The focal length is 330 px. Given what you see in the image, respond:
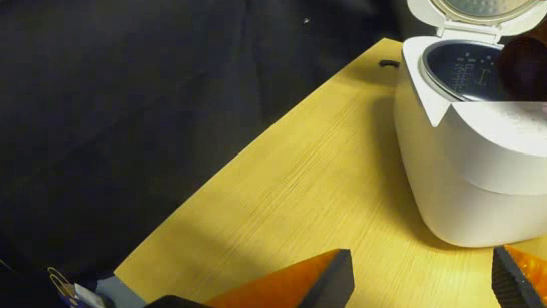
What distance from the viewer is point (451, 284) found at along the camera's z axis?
27.7 centimetres

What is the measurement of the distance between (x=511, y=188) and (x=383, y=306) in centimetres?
18.3

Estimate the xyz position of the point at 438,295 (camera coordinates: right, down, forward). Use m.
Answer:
(0.148, 0.173, 0.271)

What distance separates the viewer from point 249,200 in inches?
15.87

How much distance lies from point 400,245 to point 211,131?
28.44 inches

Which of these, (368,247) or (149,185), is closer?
(368,247)

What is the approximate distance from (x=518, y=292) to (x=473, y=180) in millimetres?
160

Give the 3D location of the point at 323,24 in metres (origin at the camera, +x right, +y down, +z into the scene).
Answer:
(0.113, -0.390, 0.797)

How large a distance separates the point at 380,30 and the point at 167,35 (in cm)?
54.2

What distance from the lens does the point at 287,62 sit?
0.893 metres

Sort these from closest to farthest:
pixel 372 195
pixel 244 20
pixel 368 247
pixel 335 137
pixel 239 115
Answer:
1. pixel 368 247
2. pixel 372 195
3. pixel 335 137
4. pixel 244 20
5. pixel 239 115

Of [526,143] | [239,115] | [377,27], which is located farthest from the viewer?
[239,115]

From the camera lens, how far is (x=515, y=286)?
9.1cm

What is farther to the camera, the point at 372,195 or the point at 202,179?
the point at 202,179

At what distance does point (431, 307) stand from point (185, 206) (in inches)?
12.12

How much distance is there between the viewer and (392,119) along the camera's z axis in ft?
1.619

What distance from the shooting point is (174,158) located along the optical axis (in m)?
0.895

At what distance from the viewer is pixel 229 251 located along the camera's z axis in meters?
0.350

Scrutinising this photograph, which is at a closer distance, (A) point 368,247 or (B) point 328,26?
(A) point 368,247

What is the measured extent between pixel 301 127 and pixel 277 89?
479 millimetres

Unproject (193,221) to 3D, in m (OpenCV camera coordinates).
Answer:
(-0.105, 0.092, 0.385)

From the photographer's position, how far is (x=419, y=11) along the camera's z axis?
0.369 metres

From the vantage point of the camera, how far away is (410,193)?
37.9cm
